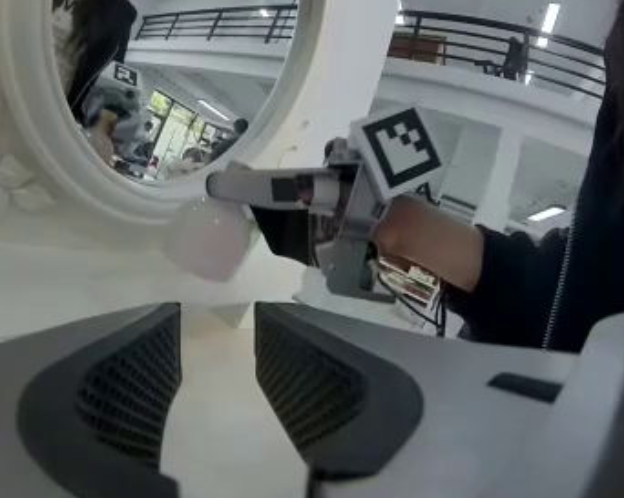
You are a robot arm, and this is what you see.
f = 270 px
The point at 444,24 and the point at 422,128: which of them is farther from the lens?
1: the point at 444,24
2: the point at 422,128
1
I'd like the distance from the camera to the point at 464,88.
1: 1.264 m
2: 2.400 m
2
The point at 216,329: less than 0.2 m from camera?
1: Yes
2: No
2
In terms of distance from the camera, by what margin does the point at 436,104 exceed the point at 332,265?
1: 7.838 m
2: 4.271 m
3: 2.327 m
3
